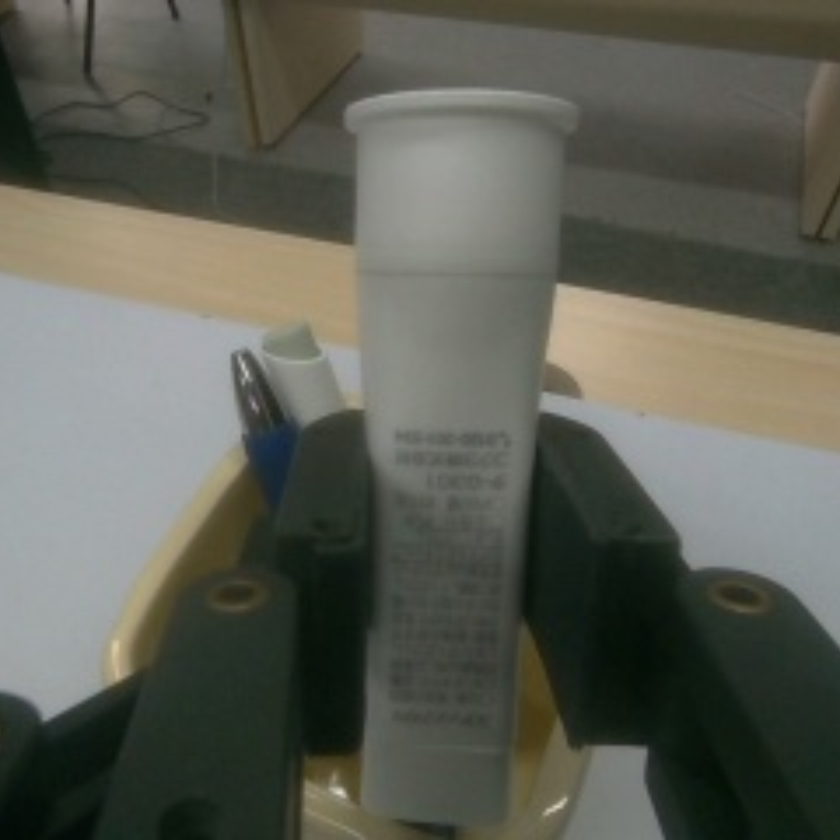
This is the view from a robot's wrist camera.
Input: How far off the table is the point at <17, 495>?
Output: Its height is 0.0 cm.
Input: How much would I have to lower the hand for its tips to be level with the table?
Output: I'd estimate 14.8 cm.
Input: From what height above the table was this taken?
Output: The camera is at 23.8 cm.
